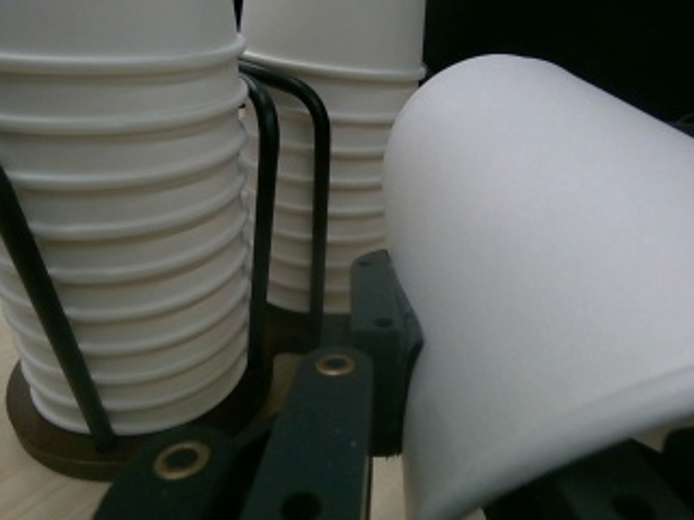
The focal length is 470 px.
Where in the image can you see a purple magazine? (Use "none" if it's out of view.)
none
How far is the spot at pixel [400, 215] from me, looking through this camera?
0.115 m
Where in the image do you see any cup, and how far from the camera (in m)? (Use "none" if it's out of view.)
[597, 269], 0.061 m
